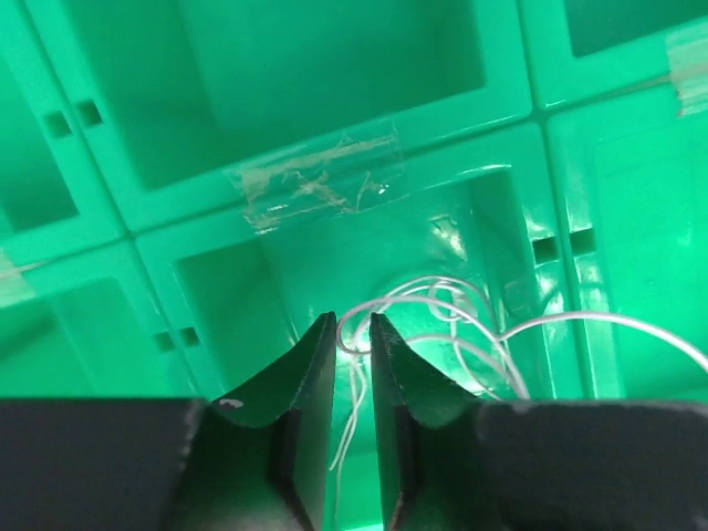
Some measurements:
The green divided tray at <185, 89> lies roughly 4.4in from the fingertips.
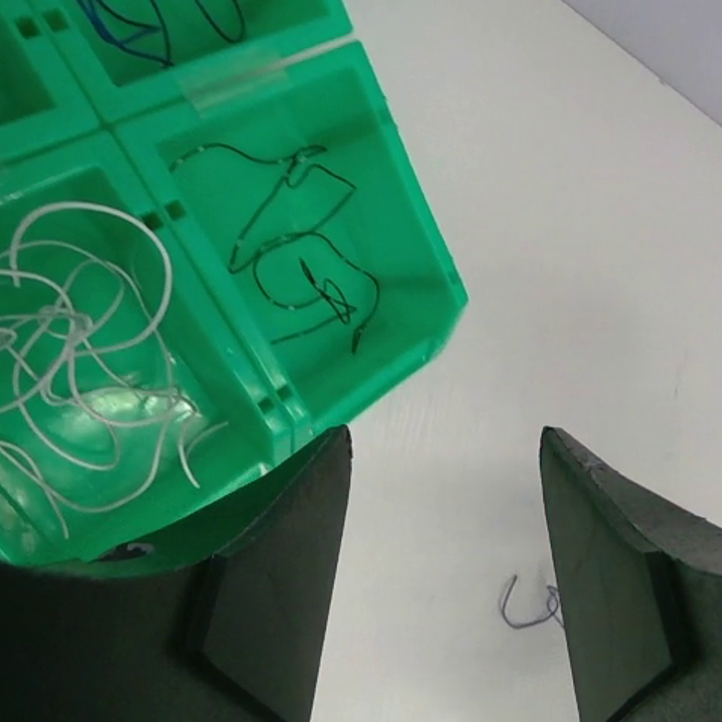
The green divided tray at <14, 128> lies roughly 7.2in from the fingertips.
